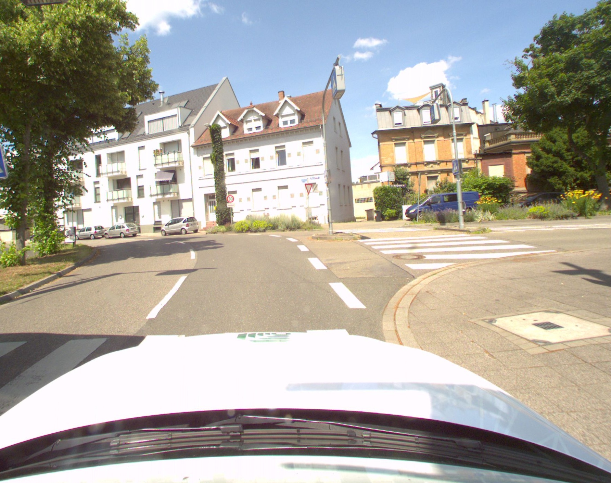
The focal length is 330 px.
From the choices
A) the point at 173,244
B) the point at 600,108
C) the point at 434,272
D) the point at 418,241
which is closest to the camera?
the point at 434,272

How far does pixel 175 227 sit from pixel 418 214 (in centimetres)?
2008

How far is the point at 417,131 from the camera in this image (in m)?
30.9

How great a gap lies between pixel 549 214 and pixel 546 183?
566 inches

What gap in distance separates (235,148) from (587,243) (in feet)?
86.0

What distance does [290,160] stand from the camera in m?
29.1

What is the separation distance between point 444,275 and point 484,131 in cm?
3537

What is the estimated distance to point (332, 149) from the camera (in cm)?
3054

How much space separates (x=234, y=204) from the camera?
82.6ft

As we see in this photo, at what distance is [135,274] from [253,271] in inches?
119

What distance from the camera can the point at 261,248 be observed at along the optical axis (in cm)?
1183

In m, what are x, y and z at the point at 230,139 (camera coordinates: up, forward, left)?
(9.55, 30.17, 7.26)

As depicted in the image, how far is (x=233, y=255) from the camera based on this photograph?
10.2 m

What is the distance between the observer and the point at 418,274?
7.19 m

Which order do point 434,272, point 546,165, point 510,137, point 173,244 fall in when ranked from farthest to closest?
1. point 510,137
2. point 546,165
3. point 173,244
4. point 434,272

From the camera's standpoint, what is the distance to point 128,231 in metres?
30.8

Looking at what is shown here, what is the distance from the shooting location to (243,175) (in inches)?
1198

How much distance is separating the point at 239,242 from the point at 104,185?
2974cm

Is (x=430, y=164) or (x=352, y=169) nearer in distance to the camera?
(x=430, y=164)

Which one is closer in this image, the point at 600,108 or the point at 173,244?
the point at 173,244

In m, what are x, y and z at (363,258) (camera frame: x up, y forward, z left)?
(-0.41, 8.85, -1.39)

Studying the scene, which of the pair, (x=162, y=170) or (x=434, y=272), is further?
(x=162, y=170)

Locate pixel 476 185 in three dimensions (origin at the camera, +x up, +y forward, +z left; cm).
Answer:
(447, 2793, -1319)
